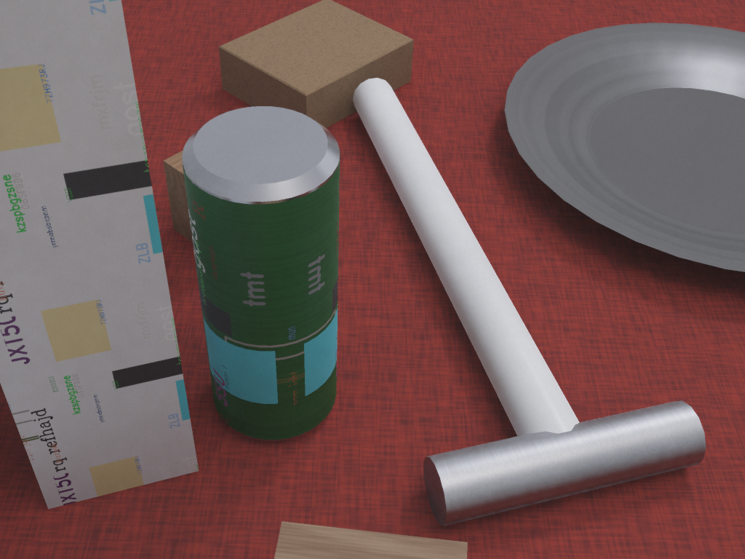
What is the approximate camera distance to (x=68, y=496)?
1.144ft

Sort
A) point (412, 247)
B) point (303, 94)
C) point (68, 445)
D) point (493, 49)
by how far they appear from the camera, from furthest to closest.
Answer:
point (493, 49) → point (303, 94) → point (412, 247) → point (68, 445)

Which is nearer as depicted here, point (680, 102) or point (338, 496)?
point (338, 496)

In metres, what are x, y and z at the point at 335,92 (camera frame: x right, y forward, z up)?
(-0.022, 0.534, 0.111)

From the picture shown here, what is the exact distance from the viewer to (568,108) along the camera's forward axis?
55.5 cm

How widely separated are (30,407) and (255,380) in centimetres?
8.1

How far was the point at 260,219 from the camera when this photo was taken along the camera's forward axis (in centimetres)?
29.1

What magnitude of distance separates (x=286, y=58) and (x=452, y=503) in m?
0.311

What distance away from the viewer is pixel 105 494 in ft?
1.166

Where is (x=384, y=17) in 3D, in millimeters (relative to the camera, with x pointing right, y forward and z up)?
(9, 651, 189)

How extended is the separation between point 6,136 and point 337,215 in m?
0.117

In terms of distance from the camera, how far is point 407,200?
1.548 feet

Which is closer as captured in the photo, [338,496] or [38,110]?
[38,110]

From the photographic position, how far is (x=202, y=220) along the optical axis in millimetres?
301

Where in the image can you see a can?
[267, 266]

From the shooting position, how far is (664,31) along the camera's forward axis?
0.609m

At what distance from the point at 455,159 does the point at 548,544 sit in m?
0.250

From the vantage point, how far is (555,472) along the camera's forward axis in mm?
345
